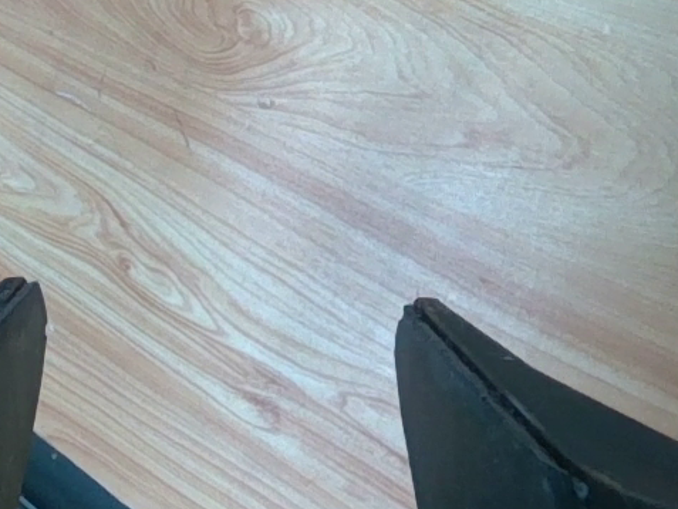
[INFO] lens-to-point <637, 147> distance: 24.3 centimeters.
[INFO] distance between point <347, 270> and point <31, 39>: 15.8 centimeters.
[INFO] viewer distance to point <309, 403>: 28.4 centimeters.
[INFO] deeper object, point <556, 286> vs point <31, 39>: Point <31, 39>.
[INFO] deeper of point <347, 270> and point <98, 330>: Point <98, 330>.
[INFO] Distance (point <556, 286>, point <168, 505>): 14.7 centimeters.
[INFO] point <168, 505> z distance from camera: 30.6 centimeters.
